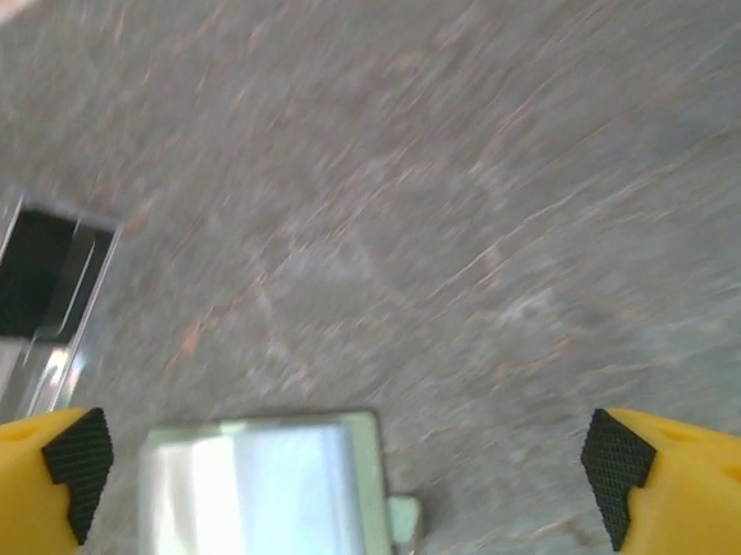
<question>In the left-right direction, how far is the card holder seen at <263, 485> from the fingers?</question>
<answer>4.6 cm to the left to line up with the card holder seen at <263, 485>.</answer>
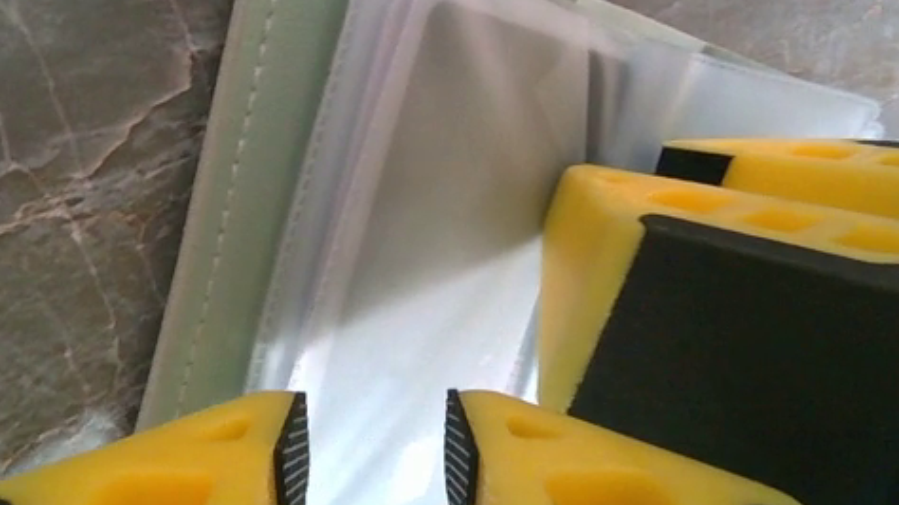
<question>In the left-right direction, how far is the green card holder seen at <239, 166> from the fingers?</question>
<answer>1.7 cm to the left to line up with the green card holder seen at <239, 166>.</answer>
